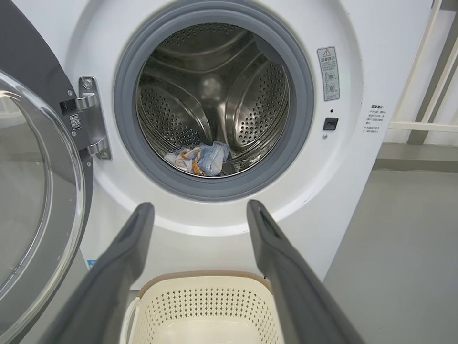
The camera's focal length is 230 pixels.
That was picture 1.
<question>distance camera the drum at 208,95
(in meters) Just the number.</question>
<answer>0.691</answer>
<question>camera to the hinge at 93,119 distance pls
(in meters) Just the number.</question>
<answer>0.338</answer>
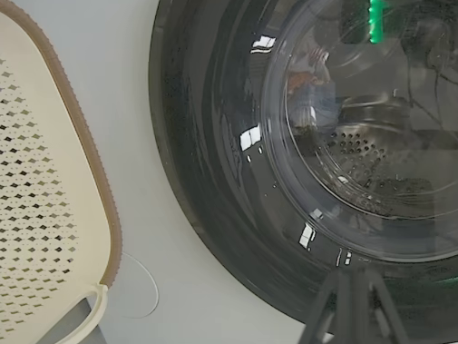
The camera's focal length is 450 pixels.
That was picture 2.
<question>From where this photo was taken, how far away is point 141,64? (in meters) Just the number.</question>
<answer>0.485</answer>
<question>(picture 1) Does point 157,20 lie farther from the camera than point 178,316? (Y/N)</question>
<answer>N</answer>
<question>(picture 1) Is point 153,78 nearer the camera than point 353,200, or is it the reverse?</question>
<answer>point 353,200</answer>
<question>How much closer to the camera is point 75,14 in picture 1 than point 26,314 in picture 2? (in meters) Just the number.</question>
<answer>0.202</answer>
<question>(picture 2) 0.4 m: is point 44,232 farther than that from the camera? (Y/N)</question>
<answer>Y</answer>
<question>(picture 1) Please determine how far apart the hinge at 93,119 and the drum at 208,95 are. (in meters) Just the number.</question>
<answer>0.410</answer>
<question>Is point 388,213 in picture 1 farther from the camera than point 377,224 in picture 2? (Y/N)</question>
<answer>Y</answer>
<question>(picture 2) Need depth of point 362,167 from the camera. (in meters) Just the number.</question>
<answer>0.462</answer>
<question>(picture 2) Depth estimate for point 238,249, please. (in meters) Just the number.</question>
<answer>0.477</answer>
